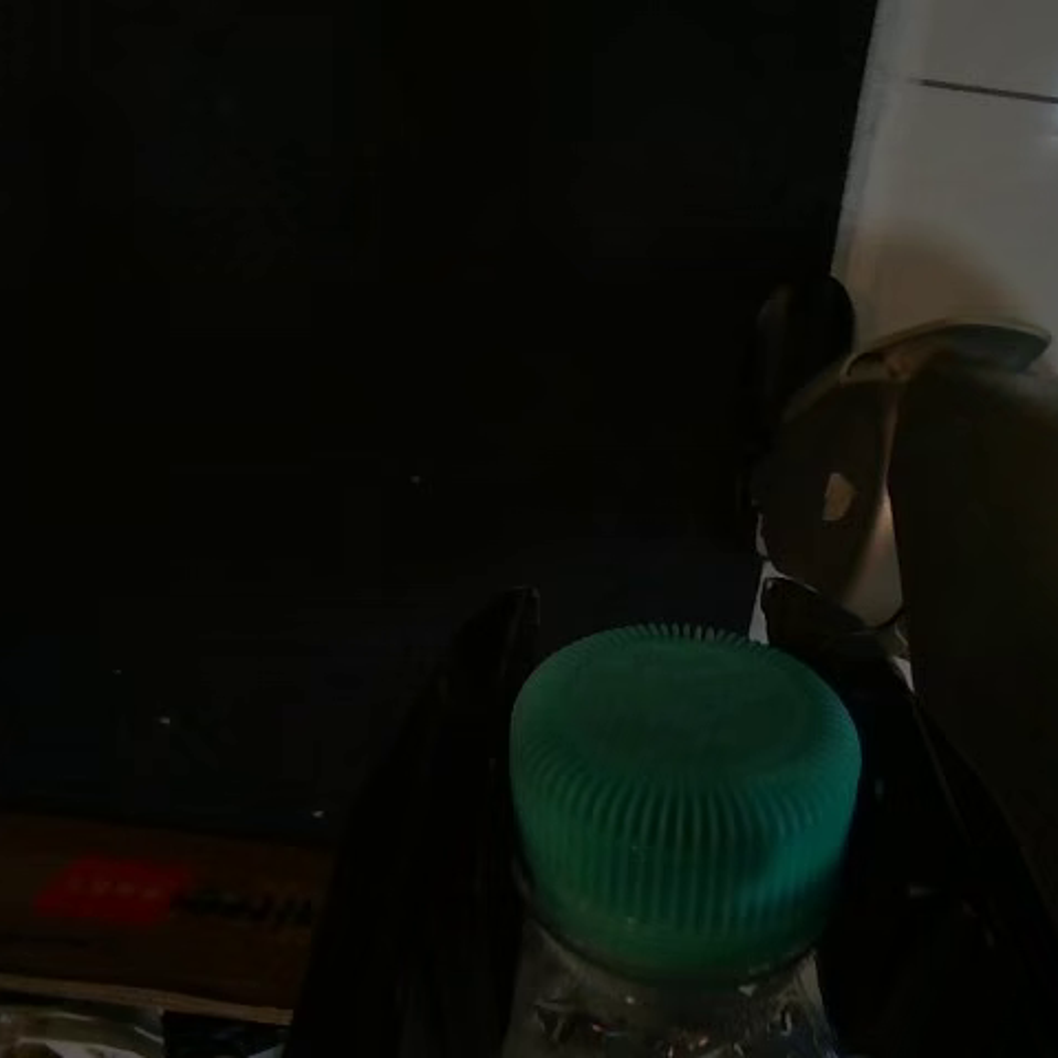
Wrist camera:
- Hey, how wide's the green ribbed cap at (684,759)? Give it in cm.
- about 2.7 centimeters
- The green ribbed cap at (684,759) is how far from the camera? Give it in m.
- about 0.069 meters
